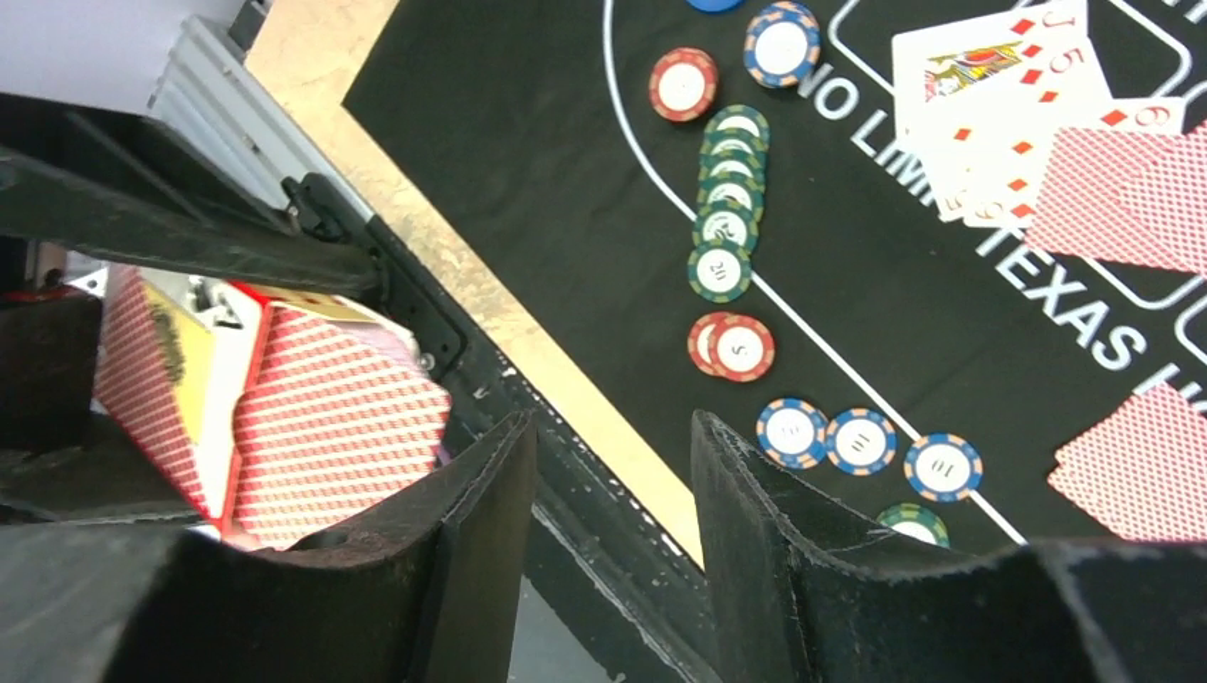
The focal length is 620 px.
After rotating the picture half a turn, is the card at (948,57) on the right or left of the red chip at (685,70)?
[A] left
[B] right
A
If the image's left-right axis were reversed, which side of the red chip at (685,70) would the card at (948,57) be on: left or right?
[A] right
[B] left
B
